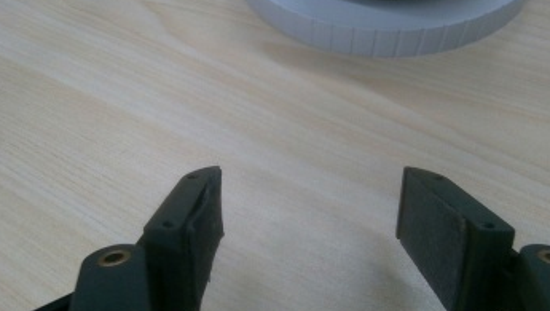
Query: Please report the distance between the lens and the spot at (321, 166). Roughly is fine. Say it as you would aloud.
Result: five inches
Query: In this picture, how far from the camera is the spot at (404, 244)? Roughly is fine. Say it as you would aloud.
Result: five inches
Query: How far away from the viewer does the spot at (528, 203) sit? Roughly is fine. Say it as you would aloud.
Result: five inches
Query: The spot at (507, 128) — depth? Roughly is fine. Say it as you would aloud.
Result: five inches
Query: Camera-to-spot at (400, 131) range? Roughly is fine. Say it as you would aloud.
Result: six inches
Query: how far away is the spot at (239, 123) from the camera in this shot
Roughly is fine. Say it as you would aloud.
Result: six inches
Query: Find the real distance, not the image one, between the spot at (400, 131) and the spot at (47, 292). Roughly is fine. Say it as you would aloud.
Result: six inches
